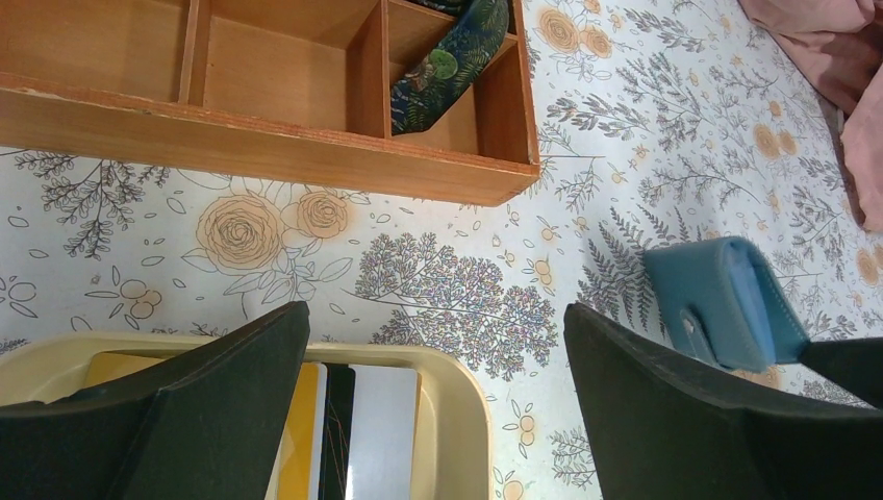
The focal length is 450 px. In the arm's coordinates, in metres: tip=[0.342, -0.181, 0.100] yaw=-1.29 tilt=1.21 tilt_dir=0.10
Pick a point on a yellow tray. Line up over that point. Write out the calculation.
Yellow tray: pixel (44, 369)
Where the gripper would land: (361, 339)
Gap right in the picture ~ -0.124 m
Gap up in the picture ~ -0.018 m
Picture right, in the arm's axes = (cos(yaw), sin(yaw)) = (cos(-1.29), sin(-1.29)) = (0.277, -0.961)
Picture up, in the arm's axes = (-sin(yaw), cos(yaw)) = (0.961, 0.277)
Move = gap right * picture right + gap up * picture up = -0.124 * (0.277, -0.961) + (-0.018) * (0.961, 0.277) = (-0.052, 0.114) m
New position = tip + move = (0.342, -0.181) + (-0.052, 0.114) = (0.290, -0.067) m
Distance to move = sqrt((-0.052)**2 + 0.114**2) = 0.125 m
Lined up already (within 0.02 m)? 0.125 >= 0.02, so no
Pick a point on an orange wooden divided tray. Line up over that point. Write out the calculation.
Orange wooden divided tray: pixel (234, 88)
Where the gripper would land: (361, 339)
Gap right in the picture ~ -0.076 m
Gap up in the picture ~ 0.124 m
Picture right, in the arm's axes = (cos(yaw), sin(yaw)) = (cos(-1.29), sin(-1.29)) = (0.277, -0.961)
Picture up, in the arm's axes = (-sin(yaw), cos(yaw)) = (0.961, 0.277)
Move = gap right * picture right + gap up * picture up = -0.076 * (0.277, -0.961) + 0.124 * (0.961, 0.277) = (0.098, 0.107) m
New position = tip + move = (0.342, -0.181) + (0.098, 0.107) = (0.440, -0.074) m
Distance to move = sqrt(0.098**2 + 0.107**2) = 0.145 m
Lined up already (within 0.02 m)? 0.145 >= 0.02, so no
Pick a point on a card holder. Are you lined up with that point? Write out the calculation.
Card holder: pixel (731, 322)
Where the gripper would land: (361, 339)
Gap right in the picture ~ 0.177 m
Gap up in the picture ~ 0.009 m
Picture right, in the arm's axes = (cos(yaw), sin(yaw)) = (cos(-1.29), sin(-1.29)) = (0.277, -0.961)
Picture up, in the arm's axes = (-sin(yaw), cos(yaw)) = (0.961, 0.277)
Move = gap right * picture right + gap up * picture up = 0.177 * (0.277, -0.961) + 0.009 * (0.961, 0.277) = (0.058, -0.168) m
New position = tip + move = (0.342, -0.181) + (0.058, -0.168) = (0.400, -0.349) m
Distance to move = sqrt(0.058**2 + (-0.168)**2) = 0.178 m
Lined up (within 0.02 m)? 0.178 >= 0.02, so no
